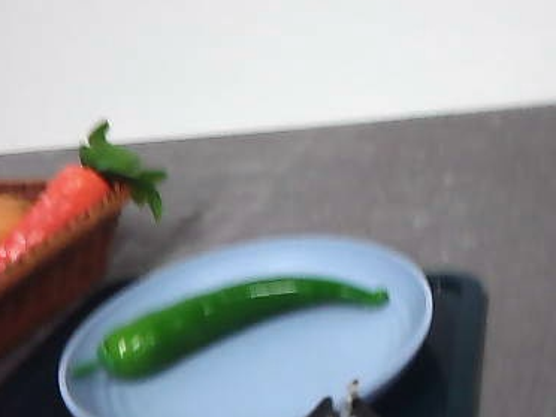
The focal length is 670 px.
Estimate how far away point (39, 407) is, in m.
0.368
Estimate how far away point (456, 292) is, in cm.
40.7
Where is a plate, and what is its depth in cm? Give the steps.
Position in the image: (233, 398)
Edge pixels: (67, 407), (427, 287)
Size in the image = √((427 - 67)² + (407 - 287)²) = 379 px
Actual size ≈ 19.1 cm
Depth = focal length × actual size / size in the image = 670 × 19.1 / 379 = 33.8 cm
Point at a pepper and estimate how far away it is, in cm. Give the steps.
Position in the image: (141, 347)
Edge pixels: (97, 357), (346, 282)
Size in the image = √((346 - 97)² + (357 - 282)²) = 260 px
Actual size ≈ 14.5 cm
Depth = focal length × actual size / size in the image = 670 × 14.5 / 260 = 37.4 cm
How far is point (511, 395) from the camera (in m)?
0.325
